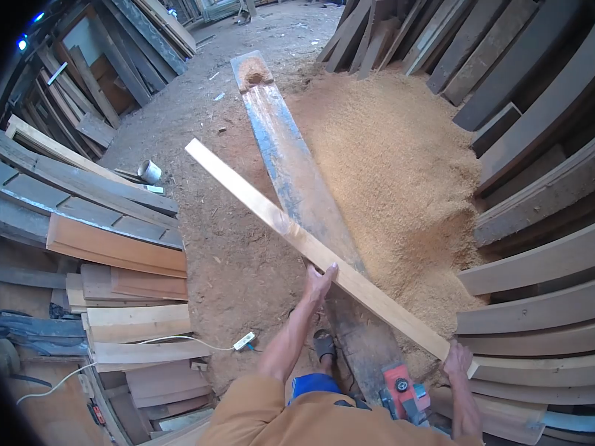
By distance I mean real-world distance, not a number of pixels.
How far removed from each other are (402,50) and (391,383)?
1476 mm

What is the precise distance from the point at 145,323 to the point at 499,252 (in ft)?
6.264

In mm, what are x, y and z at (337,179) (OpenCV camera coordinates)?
(184, -202, 1051)

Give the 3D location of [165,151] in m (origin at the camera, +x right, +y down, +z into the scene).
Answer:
(-1.354, -0.720, 1.966)

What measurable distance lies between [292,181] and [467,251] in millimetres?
792

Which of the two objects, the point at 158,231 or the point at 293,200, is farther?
the point at 158,231

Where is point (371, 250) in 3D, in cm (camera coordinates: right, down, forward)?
(29.3, 11.1, 87.5)

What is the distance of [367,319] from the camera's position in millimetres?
670

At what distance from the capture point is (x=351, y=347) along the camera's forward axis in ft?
2.121

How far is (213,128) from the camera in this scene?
196.3cm

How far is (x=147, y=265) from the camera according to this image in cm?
124.3

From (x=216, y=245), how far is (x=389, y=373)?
132.7 centimetres

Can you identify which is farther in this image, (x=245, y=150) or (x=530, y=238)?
(x=245, y=150)

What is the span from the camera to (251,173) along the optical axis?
1.667 m

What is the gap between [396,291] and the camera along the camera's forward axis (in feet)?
2.758

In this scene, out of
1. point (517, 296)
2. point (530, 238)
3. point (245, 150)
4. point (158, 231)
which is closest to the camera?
point (530, 238)

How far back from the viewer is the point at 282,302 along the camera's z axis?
4.255 ft

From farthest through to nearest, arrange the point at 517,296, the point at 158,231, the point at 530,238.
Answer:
the point at 158,231 > the point at 517,296 > the point at 530,238

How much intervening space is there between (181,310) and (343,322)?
4.085ft

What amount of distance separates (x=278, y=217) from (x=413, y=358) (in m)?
0.969

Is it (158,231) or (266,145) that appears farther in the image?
(158,231)

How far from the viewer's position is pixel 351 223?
947mm

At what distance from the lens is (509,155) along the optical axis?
0.524 meters
